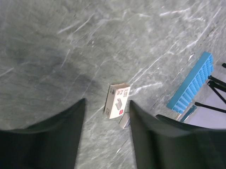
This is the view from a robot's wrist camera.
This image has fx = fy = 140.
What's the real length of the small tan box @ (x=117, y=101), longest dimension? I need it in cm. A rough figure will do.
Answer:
6 cm.
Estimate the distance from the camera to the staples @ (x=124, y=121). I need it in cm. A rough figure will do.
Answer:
29 cm.
